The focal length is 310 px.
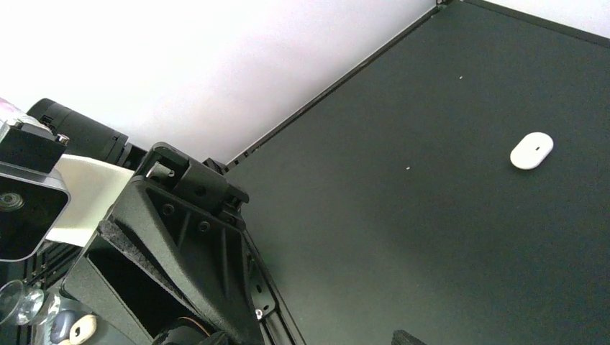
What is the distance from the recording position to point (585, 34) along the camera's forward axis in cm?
56.1

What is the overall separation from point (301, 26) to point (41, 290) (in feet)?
2.658

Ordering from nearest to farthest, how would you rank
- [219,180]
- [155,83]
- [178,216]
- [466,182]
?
1. [178,216]
2. [219,180]
3. [466,182]
4. [155,83]

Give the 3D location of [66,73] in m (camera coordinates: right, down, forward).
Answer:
(-0.395, -0.168, 0.518)

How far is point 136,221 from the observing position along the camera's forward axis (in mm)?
137

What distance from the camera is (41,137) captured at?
135 millimetres

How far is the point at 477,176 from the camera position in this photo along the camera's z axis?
1.645 ft

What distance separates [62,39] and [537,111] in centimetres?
78.4

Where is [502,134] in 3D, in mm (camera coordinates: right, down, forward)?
(339, -66, 522)

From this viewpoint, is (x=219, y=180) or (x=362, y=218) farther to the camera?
(x=362, y=218)

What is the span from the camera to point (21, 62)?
482mm

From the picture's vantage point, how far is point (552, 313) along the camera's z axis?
381 mm

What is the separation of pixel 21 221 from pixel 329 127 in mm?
587

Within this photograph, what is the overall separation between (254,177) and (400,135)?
31.7 cm

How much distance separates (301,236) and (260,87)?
0.359m

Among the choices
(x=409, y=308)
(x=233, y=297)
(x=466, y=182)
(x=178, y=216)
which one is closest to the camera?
(x=233, y=297)

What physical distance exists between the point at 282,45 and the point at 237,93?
0.143 m

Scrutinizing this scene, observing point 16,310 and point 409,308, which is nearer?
point 409,308

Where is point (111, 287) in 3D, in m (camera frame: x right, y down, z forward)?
(-0.084, 0.051, 0.137)

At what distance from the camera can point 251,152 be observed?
0.753 metres

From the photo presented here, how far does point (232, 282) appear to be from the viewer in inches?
5.50

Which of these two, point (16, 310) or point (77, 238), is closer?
point (77, 238)

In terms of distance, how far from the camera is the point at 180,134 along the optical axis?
69.2cm
